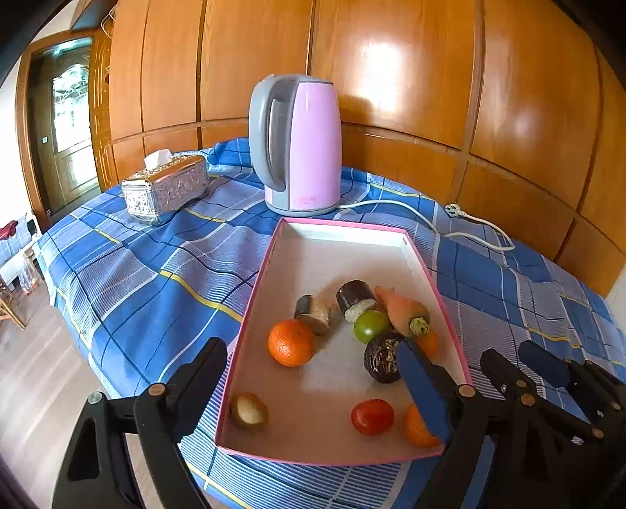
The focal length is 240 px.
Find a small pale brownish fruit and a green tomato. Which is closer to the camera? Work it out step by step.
Small pale brownish fruit: pixel (249, 410), depth ~ 13.7 cm
Green tomato: pixel (372, 322), depth ~ 19.9 cm
Depths: 13.7 < 19.9
Closer: small pale brownish fruit
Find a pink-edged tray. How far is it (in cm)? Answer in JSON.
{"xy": [309, 400], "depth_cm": 17.0}
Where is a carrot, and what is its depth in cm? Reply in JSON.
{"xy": [409, 315], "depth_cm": 17.3}
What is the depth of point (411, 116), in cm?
41.9
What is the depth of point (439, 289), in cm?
29.3
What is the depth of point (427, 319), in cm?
16.9
